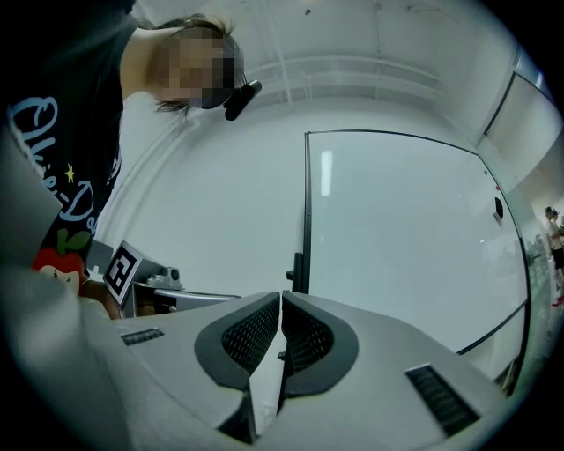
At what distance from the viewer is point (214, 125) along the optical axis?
1.69 meters

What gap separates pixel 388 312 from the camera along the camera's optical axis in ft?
0.76

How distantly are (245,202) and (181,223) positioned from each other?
0.60m

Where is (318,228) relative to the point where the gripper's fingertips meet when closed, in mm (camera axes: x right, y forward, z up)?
(101, 244, 47)

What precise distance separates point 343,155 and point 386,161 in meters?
0.17

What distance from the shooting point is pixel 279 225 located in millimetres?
737

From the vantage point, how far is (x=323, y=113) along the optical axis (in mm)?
1213

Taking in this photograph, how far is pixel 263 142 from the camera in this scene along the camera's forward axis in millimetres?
1145

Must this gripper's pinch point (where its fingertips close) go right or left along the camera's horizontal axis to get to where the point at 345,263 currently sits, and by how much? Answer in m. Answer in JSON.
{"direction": "right", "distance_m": 0.157}

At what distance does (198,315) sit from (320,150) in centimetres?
57.8

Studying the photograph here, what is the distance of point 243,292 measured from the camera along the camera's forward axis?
629 mm

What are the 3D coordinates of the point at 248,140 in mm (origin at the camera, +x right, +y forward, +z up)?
(-368, 1223, 895)

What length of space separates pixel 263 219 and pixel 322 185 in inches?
17.79

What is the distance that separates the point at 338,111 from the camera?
1.20m

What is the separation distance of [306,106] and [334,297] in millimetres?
2048

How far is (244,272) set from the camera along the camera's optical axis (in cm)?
67.0

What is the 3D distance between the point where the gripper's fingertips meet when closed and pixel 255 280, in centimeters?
59.7

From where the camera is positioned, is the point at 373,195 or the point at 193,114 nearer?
the point at 373,195

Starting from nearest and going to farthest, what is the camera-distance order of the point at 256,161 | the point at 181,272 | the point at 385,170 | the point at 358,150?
the point at 385,170, the point at 358,150, the point at 181,272, the point at 256,161

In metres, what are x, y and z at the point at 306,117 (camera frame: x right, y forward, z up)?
(0.252, 1.222, 1.203)

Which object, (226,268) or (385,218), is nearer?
(385,218)

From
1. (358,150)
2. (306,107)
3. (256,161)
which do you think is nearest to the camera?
(358,150)

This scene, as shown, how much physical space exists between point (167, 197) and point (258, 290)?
4.491 feet

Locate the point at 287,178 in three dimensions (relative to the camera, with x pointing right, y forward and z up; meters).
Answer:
(0.029, 0.869, 0.324)

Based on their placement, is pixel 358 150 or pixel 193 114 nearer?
pixel 358 150

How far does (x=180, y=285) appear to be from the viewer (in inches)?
6.52

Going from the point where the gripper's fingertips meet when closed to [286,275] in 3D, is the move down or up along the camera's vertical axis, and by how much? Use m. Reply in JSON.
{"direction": "down", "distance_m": 0.068}
